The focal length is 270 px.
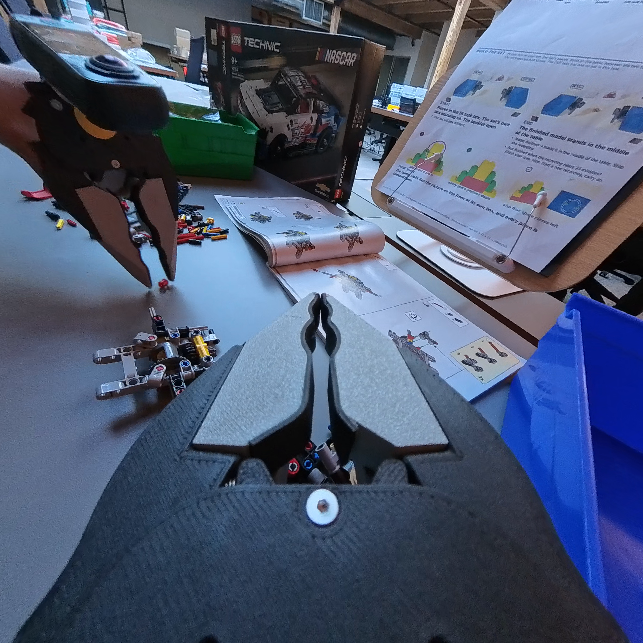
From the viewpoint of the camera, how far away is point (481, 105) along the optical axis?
1.261ft

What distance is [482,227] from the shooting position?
36.1 centimetres

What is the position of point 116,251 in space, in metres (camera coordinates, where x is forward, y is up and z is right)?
(0.244, 0.063, -0.185)

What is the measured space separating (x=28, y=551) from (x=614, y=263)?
2.071 meters

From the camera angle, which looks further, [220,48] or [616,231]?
[220,48]

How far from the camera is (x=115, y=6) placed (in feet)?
16.284

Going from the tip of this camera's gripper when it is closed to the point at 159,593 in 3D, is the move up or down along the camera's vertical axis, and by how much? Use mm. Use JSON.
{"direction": "down", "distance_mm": 54}

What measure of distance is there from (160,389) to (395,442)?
201 mm

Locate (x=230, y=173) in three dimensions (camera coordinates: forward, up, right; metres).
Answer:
(0.596, 0.328, -0.202)

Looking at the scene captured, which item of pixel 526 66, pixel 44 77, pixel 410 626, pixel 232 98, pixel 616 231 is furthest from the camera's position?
pixel 232 98

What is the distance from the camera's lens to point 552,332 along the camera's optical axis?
0.231m

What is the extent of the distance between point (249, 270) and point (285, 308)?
8.6 centimetres

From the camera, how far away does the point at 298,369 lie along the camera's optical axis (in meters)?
0.086

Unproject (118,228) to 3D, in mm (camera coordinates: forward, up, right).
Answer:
(239, 82, -180)

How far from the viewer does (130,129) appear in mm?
161

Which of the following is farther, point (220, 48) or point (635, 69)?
point (220, 48)

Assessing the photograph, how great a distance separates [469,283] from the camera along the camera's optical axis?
1.402 feet

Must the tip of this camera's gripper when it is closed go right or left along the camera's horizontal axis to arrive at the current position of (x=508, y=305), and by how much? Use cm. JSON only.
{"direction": "right", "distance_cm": 28.1}

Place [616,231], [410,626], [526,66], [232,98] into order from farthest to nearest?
[232,98] → [526,66] → [616,231] → [410,626]

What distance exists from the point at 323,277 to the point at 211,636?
337mm

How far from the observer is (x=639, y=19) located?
12.10 inches

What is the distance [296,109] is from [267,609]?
0.736 metres

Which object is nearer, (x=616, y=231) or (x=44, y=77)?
(x=44, y=77)

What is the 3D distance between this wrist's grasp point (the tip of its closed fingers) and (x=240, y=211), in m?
0.396

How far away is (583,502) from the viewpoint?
0.316ft

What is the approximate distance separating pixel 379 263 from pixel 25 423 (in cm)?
40.2

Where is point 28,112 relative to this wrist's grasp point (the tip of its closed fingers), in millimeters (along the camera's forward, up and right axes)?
(29, 127, -197)
